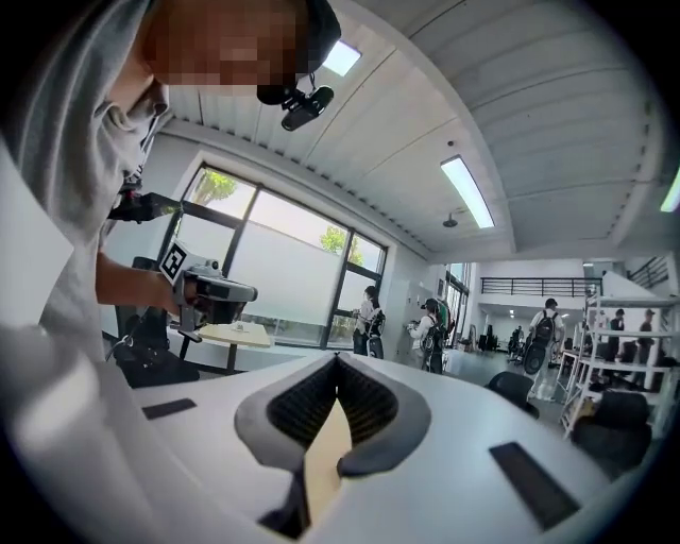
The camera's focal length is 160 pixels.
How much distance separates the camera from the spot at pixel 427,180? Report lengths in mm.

Its depth is about 1648 mm.

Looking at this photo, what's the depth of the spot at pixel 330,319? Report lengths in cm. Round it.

Approximately 265 cm.

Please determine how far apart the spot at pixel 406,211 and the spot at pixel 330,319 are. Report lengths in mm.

2174 mm or so.

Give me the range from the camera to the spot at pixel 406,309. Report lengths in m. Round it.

Somewhere near 2.54 m.

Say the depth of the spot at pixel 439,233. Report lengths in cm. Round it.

Roughly 268 cm.

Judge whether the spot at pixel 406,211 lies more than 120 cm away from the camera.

yes

